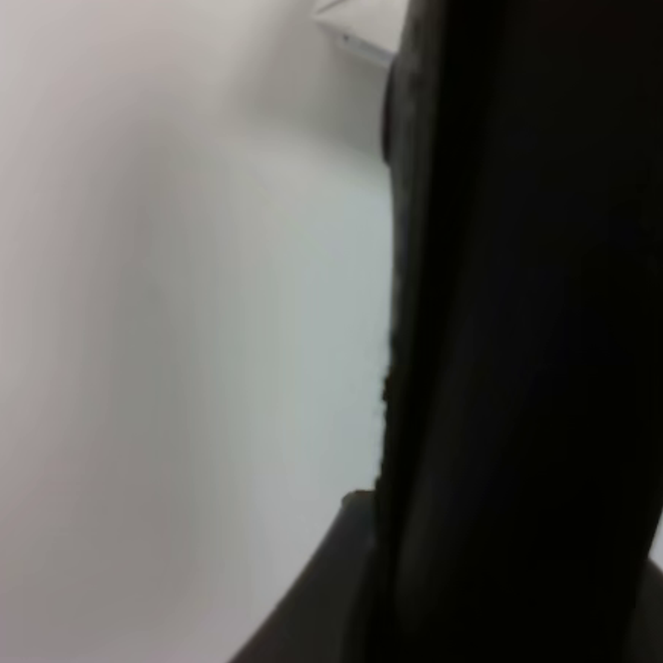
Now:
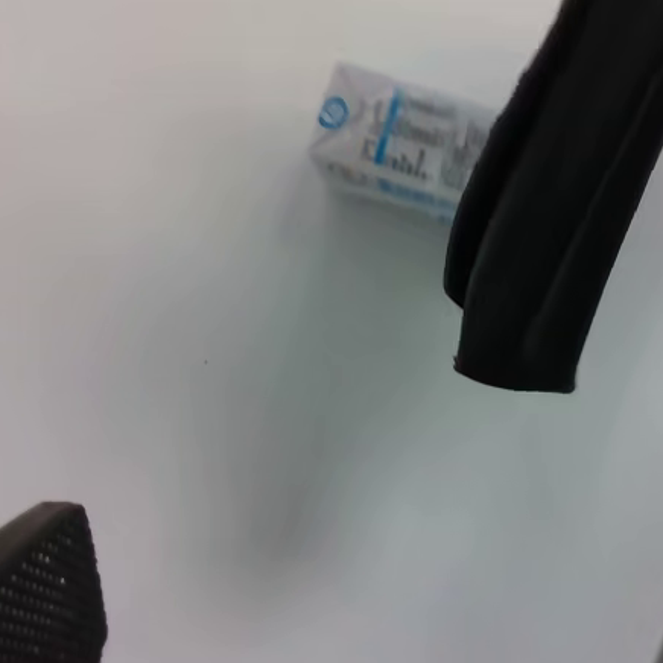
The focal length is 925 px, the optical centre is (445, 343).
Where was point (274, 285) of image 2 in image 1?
[244, 186]
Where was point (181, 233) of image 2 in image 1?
[100, 96]
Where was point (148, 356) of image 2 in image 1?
[59, 280]
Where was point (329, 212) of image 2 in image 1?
[329, 78]
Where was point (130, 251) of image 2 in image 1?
[21, 120]
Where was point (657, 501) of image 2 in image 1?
out of view
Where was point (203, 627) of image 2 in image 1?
[151, 629]
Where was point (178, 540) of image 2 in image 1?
[115, 525]
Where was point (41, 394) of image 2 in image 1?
out of view
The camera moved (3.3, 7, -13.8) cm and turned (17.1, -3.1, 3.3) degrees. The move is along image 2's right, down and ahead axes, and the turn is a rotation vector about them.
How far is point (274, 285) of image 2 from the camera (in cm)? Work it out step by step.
Match in image 1: (244, 186)
Lens distortion: small
With the camera's turn undone = (244, 186) rotated by (-17.1, 3.1, -3.3) degrees = (296, 475)
Shift in y = 475 - 285 = 190 px
Pixels from centre = 475 - 343 = 132 px
Depth = (focal length · move down - pixels from centre · move ahead) / shift = (925 · 7 - 132 · (-13.8)) / 190 = (6475 - (-1821.6)) / 190 = 8296.6 / 190 = 43.7 cm
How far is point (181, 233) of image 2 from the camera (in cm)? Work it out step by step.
Match in image 1: (100, 96)
Lens distortion: small
With the camera's turn undone = (100, 96) rotated by (-17.1, 3.1, -3.3) degrees = (160, 397)
Shift in y = 397 - 233 = 164 px
Pixels from centre = 397 - 343 = 54 px
Depth = (focal length · move down - pixels from centre · move ahead) / shift = (925 · 7 - 54 · (-13.8)) / 164 = (6475 - (-745.2)) / 164 = 7220.2 / 164 = 44.0 cm
